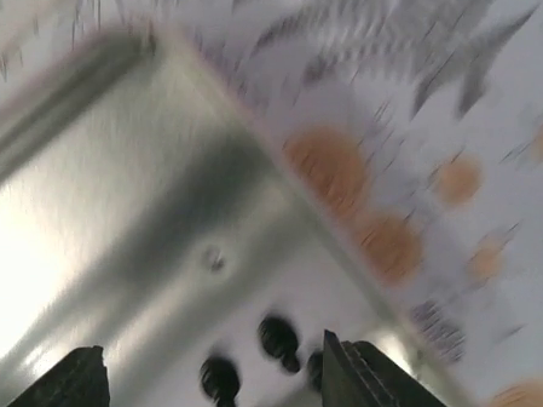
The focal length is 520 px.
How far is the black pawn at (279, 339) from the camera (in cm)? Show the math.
Real size ≈ 1.9 cm
Endpoints: (262, 322), (298, 358)
Apparent size = √((298 - 262)² + (358 - 322)²) = 51 px
Distance from the camera = focal length · real size / apparent size = 520 · 1.9 / 51 = 19.4 cm
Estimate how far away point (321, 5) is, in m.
0.19
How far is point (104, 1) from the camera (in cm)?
18.4
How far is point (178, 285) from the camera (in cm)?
20.1
